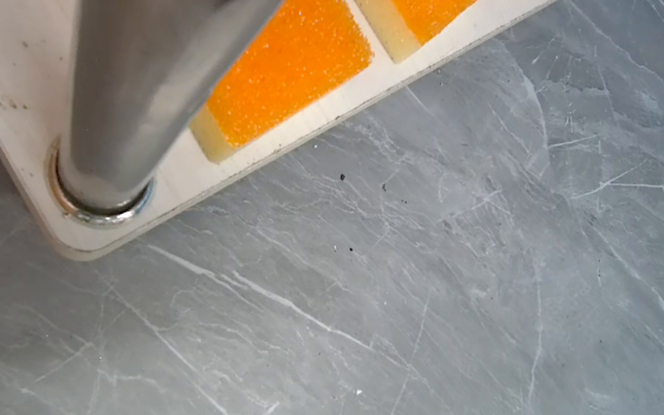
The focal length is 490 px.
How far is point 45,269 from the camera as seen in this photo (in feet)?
0.622

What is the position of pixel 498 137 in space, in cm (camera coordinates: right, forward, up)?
(11.3, 35.9, 4.5)

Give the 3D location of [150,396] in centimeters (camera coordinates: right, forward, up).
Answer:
(-7.8, 20.0, -7.5)

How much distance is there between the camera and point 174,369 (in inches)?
8.19

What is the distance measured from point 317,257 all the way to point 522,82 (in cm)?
22.5

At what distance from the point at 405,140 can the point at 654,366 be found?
0.270 metres

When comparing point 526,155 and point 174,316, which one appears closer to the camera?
point 174,316

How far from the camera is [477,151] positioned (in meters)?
0.344

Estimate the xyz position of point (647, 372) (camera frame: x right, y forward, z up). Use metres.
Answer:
(0.237, 0.391, -0.119)

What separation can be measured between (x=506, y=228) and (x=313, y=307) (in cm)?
15.9

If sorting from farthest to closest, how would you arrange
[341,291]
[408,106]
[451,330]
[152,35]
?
[408,106]
[451,330]
[341,291]
[152,35]

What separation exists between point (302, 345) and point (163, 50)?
0.631ft

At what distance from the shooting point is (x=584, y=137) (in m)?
0.415

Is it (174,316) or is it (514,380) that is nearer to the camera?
(174,316)

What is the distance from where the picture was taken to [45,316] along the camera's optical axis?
7.31 inches

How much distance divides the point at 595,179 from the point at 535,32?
0.388ft

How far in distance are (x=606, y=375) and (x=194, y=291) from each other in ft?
1.003

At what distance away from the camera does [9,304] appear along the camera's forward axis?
180mm

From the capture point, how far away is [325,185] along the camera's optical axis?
10.70 inches

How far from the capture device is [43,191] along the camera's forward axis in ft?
0.450

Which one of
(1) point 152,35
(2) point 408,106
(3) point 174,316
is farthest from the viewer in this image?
(2) point 408,106

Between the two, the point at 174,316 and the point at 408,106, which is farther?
the point at 408,106

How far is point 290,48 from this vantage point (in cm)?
17.1
